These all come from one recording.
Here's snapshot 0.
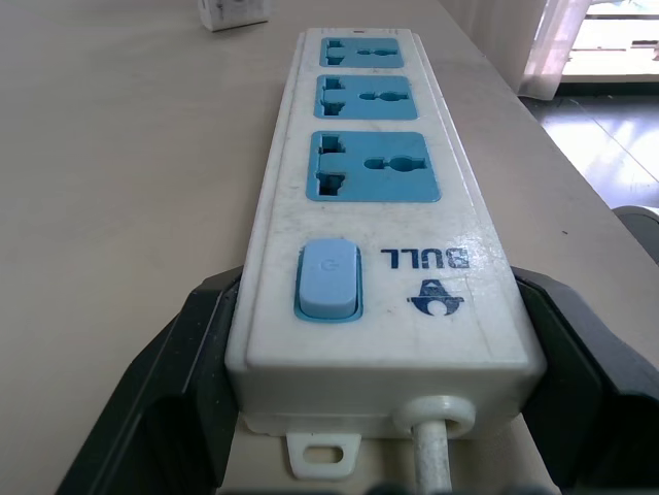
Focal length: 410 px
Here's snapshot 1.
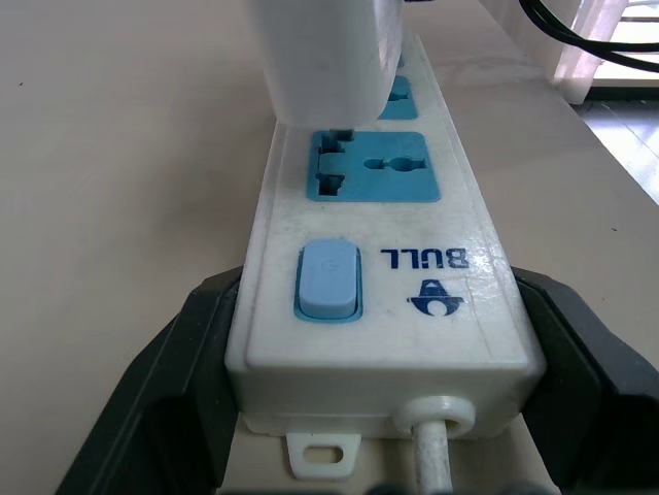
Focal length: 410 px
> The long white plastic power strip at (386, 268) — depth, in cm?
8.5
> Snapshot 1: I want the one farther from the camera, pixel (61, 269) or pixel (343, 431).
pixel (61, 269)
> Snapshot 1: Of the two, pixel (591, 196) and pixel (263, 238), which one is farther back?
pixel (591, 196)
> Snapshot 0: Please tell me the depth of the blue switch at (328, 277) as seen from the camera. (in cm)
7.8
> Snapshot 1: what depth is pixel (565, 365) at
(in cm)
6.8
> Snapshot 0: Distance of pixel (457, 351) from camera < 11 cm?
yes
